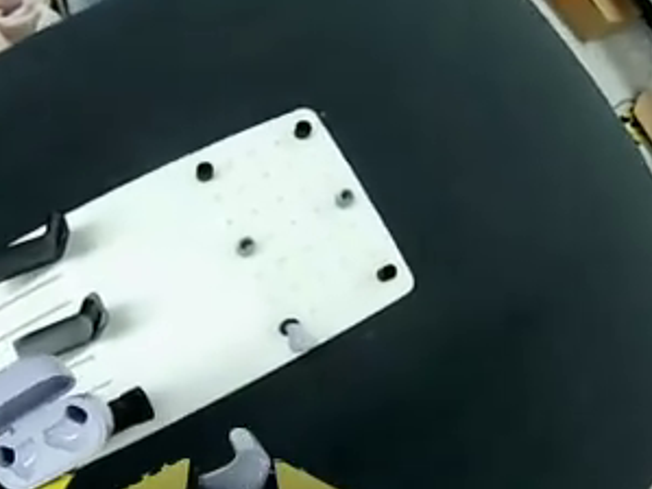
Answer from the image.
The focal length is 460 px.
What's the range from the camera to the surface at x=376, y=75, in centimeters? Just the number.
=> 38.6
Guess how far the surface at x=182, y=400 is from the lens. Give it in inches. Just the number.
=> 10.7
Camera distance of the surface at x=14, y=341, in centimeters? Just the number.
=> 22.8
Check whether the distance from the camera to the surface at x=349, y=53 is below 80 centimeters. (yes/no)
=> yes
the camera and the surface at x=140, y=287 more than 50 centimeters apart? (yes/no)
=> no
